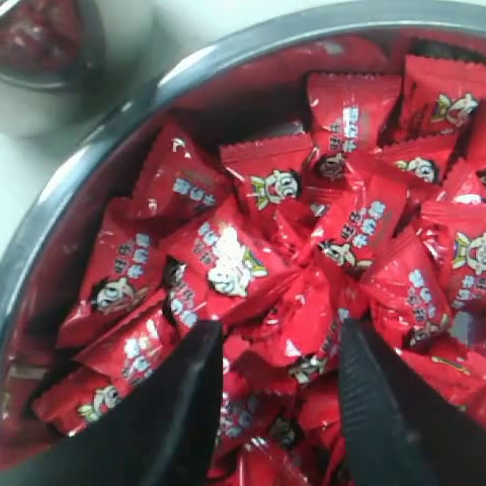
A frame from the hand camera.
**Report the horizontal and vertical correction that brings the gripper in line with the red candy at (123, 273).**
left by 0.046 metres / up by 0.007 metres

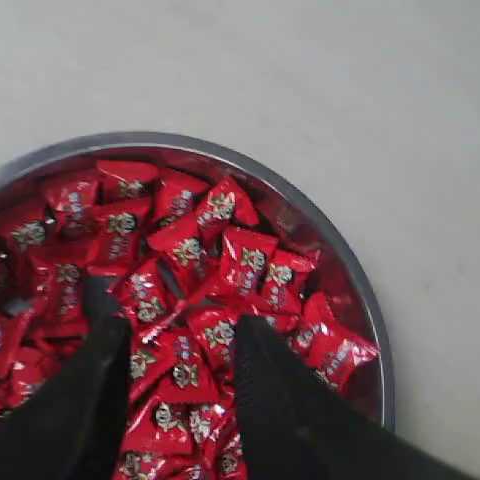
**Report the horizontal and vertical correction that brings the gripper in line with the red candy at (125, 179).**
left by 0.028 metres / up by 0.007 metres

